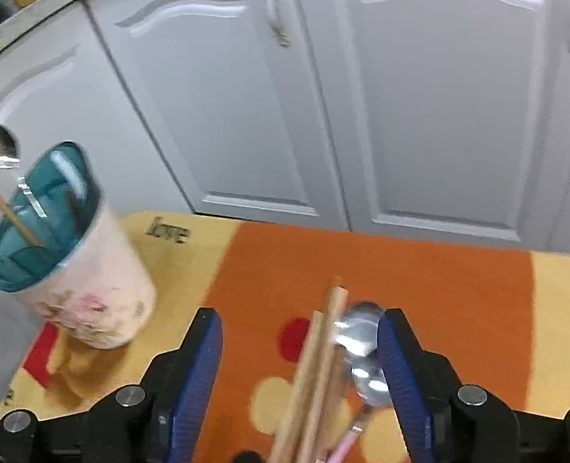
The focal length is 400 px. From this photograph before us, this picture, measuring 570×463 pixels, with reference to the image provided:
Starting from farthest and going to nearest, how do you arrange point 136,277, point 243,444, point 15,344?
point 15,344, point 136,277, point 243,444

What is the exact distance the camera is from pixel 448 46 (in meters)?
0.490

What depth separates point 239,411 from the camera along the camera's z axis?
260 millimetres

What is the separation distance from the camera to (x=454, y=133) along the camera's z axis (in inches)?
23.78

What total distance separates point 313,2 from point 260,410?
0.534 metres

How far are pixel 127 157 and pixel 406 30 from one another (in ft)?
2.166

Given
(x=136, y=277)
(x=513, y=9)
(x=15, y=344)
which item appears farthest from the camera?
(x=15, y=344)

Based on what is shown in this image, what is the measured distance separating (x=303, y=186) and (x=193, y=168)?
0.971 feet

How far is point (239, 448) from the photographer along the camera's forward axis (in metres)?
0.241

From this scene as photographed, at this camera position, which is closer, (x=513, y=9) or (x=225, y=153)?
(x=513, y=9)

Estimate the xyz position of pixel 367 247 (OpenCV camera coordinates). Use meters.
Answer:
(0.069, 0.013, 0.325)

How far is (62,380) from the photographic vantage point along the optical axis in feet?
1.012

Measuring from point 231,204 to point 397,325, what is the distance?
937mm

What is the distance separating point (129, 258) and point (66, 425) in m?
0.249

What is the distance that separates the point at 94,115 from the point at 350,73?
1.749 feet

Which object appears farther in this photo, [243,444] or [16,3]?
[16,3]

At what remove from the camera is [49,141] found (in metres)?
0.659

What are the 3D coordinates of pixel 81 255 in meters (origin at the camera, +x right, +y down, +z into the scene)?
(-0.140, 0.017, 0.248)

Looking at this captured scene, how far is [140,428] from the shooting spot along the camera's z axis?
0.072 metres

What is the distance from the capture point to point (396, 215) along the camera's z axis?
822mm

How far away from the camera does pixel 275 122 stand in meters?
0.743

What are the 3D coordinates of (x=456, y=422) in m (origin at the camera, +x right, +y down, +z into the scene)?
(0.035, 0.040, 0.070)

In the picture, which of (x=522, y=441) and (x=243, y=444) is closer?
(x=522, y=441)
